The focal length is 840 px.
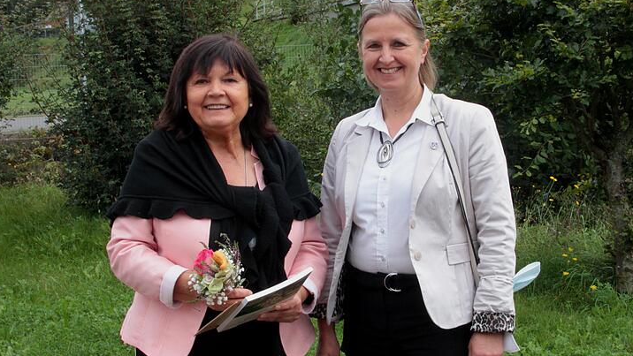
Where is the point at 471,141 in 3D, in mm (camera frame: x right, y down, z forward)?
(584, -136, 3152)

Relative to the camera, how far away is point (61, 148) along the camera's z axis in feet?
29.8

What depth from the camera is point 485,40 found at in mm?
6439

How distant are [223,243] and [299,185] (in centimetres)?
49

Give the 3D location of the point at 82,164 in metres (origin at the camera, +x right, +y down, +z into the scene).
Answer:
(-2.41, -0.14, 8.64)

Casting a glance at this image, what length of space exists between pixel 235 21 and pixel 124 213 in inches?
229

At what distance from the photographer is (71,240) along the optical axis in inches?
318

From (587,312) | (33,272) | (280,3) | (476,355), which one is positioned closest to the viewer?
(476,355)

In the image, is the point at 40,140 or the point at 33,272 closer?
the point at 33,272

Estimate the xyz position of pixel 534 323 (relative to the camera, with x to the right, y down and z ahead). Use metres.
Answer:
(1.51, 1.01, 5.81)

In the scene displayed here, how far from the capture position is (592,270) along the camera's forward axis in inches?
255

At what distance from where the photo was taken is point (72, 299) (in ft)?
21.5

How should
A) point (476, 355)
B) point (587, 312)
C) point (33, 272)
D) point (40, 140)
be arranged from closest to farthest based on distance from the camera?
point (476, 355) < point (587, 312) < point (33, 272) < point (40, 140)

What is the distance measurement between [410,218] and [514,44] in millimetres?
3551

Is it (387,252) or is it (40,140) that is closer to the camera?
(387,252)

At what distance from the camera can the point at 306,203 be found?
11.5 ft

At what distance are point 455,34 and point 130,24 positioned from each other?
341 cm

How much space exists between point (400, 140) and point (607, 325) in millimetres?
3135

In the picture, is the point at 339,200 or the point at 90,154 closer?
the point at 339,200

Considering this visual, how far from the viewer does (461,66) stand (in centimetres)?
688

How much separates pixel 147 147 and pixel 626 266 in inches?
168

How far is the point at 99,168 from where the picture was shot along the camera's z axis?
8621mm

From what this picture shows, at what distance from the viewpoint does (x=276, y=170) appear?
11.2 ft
